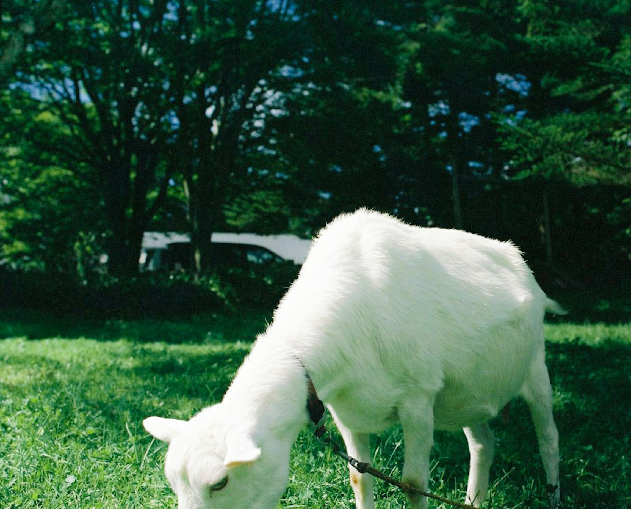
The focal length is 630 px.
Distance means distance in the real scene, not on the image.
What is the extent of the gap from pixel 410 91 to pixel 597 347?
13779 millimetres

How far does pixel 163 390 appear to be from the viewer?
6.01m

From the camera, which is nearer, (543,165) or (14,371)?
(14,371)

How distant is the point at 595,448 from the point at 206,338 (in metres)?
7.67

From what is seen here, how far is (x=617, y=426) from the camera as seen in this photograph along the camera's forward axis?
193 inches

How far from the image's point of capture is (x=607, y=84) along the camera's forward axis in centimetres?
1009

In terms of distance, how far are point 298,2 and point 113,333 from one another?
29.6 ft

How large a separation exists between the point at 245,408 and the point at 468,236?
2.12m

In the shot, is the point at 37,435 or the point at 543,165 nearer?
the point at 37,435

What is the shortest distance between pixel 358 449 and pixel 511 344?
3.43 feet

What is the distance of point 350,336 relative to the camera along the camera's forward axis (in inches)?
117

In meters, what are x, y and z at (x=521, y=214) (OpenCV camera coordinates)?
(7.08, -1.38, 21.52)

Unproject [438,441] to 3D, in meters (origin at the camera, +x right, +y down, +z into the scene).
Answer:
(0.96, 1.46, 4.88)

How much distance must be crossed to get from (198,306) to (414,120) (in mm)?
9579

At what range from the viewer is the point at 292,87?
17076 mm

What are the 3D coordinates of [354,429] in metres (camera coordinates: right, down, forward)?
(0.20, 0.90, 3.23)

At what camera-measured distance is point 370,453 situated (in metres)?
3.95

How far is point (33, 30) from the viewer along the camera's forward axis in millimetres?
9797

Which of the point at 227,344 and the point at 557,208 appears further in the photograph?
the point at 557,208

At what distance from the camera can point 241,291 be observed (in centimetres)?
1603

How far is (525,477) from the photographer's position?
4039mm

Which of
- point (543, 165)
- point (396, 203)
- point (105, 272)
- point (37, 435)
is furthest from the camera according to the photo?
point (396, 203)

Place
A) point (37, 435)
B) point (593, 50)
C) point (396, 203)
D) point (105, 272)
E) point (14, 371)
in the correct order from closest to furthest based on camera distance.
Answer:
point (37, 435) → point (14, 371) → point (593, 50) → point (105, 272) → point (396, 203)
